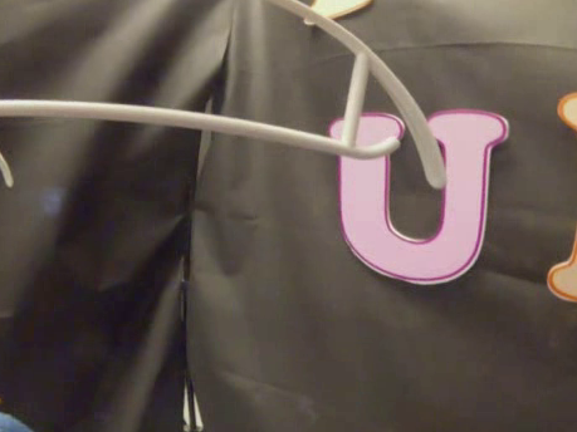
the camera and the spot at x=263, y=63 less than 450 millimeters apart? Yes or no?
no
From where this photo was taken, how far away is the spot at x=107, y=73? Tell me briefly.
Somewhere near 718 millimeters.
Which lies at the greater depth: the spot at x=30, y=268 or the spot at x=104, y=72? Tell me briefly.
Farther: the spot at x=104, y=72
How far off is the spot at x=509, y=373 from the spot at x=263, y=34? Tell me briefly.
About 907 millimeters apart.
